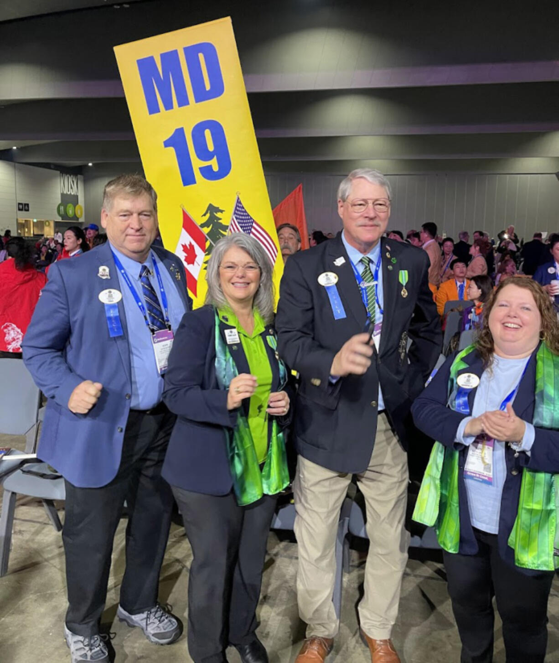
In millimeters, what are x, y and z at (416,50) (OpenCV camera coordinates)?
(1816, -3714, 7664)

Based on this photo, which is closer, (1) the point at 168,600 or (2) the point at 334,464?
(2) the point at 334,464

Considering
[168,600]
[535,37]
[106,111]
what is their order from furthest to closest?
[106,111] > [535,37] > [168,600]

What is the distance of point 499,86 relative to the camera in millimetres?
10391

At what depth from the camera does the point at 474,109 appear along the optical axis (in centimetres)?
1077

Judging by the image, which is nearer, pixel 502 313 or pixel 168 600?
pixel 502 313

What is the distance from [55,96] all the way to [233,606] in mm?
9293

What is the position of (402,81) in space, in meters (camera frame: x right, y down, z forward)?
(1.65, -3.35, 7.77)

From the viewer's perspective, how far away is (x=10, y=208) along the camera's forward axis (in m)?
21.2

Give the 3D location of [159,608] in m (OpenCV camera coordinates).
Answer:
(-0.49, 1.12, 2.35)

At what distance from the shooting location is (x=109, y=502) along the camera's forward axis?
202 cm

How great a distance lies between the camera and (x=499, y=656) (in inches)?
88.0

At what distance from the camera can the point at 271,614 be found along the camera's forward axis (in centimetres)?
248

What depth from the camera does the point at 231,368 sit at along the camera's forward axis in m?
1.83

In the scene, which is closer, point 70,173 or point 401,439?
point 401,439

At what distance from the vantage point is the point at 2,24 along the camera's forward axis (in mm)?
9367

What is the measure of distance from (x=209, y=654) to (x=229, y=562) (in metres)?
0.32

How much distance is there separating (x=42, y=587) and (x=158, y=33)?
25.9 ft

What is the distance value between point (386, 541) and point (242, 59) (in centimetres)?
773

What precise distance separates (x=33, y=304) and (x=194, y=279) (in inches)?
84.6

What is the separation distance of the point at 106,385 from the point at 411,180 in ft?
64.7

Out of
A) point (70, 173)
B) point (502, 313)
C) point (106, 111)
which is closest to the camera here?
point (502, 313)

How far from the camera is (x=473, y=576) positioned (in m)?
1.82
